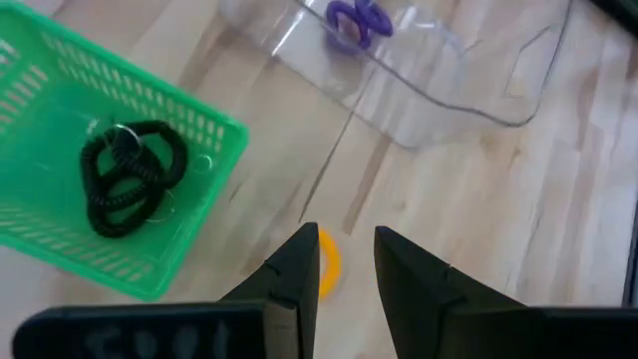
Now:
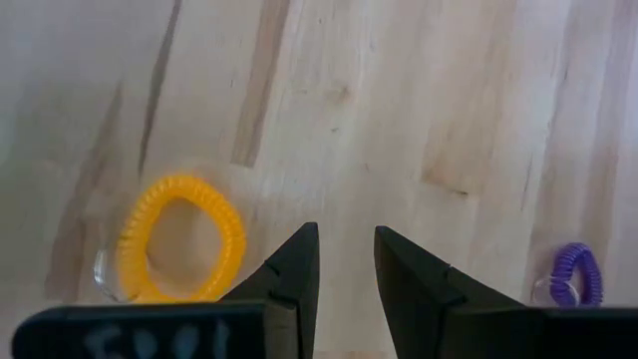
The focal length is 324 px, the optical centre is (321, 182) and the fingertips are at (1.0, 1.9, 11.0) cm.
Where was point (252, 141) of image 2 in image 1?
[353, 221]
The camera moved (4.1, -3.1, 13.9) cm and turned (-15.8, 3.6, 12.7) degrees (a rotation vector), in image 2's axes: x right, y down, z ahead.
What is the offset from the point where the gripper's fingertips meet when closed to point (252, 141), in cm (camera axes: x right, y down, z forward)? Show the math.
In image 1: (353, 221)
Lens distortion: small
With the camera's turn undone = (353, 221) rotated by (15.8, -3.6, -12.7) degrees = (331, 126)
Parallax in x = 331 − 252 = 79 px
Pixels from centre = 331 − 321 = 10 px
Depth = (focal length × move right − pixels from centre × move ahead) ÷ parallax = (324 × 4.1 − 10 × 13.9) ÷ 79 = (1328.4 − 139) ÷ 79 = 1189.4 ÷ 79 = 15.1 cm
Right of the camera = (x − centre x) × depth ÷ focal length = (252 − 321) × 15.1 ÷ 324 = -3.2 cm
Down from the camera = (y − centre y) × depth ÷ focal length = (141 − 182) × 15.1 ÷ 324 = -1.9 cm
Offset = (right, down, depth) − fingertips = (-3.2, -1.9, 15.1) − (1.0, 1.9, 11.0) = (-4.2, -3.8, 4.1) cm
Between the fingers? no
